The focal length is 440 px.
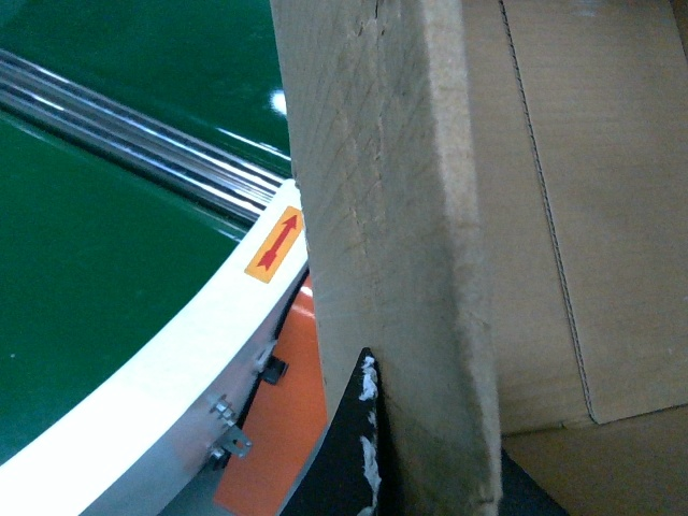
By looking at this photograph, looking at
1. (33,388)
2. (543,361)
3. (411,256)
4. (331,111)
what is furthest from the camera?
(33,388)

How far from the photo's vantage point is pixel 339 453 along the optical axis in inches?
2.50

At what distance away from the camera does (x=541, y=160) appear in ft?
0.95

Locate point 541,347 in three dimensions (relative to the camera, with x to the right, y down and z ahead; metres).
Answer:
(0.114, 0.049, 0.266)

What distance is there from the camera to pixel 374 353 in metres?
0.09

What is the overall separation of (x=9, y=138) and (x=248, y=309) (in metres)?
0.33

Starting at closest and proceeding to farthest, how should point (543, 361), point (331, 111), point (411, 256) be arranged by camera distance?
point (411, 256), point (331, 111), point (543, 361)

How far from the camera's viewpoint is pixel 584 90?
0.30m

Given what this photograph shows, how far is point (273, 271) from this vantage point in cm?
38.4

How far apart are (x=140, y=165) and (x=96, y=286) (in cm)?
13.3

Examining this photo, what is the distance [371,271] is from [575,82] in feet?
0.96

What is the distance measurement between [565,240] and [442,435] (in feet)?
0.84

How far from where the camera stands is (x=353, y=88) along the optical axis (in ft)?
0.29

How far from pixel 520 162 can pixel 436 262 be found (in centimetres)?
25.8

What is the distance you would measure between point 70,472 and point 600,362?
1.175 ft

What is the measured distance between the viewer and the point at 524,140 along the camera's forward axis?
29.0cm

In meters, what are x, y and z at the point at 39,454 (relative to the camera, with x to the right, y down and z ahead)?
(-0.219, 0.130, 0.300)

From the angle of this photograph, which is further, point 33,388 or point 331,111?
point 33,388

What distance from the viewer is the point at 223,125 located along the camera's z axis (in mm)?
467

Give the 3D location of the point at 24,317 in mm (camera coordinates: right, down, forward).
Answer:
(-297, 45, 388)

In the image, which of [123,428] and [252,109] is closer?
[123,428]

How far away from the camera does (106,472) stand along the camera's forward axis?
0.30m
